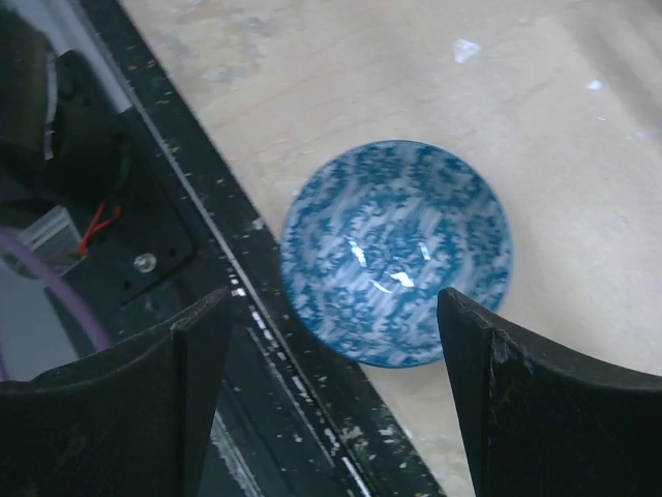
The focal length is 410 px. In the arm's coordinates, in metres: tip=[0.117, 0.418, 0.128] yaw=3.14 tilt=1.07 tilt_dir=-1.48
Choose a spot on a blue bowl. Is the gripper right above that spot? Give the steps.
Blue bowl: at (396, 223)
Where the gripper would land: (364, 306)
Offset right in the image ≈ 0.021 m
Offset up in the image ≈ 0.052 m
Image right, in the arm's axes = (cos(yaw), sin(yaw)) = (cos(3.14), sin(3.14)) = (-1.000, 0.002)
Image up, in the arm's axes = (-sin(yaw), cos(yaw)) = (-0.002, -1.000)
Move = offset right · image right + offset up · image up = 0.021 · (-1.000, 0.002) + 0.052 · (-0.002, -1.000) = (-0.021, -0.052) m
New position = tip + move = (0.117, 0.418) + (-0.021, -0.052) = (0.096, 0.366) m
Distance to move = √((-0.021)² + (-0.052)²) = 0.056 m
Lined up (within 0.02 m)? 0.056 ≥ 0.02, so no
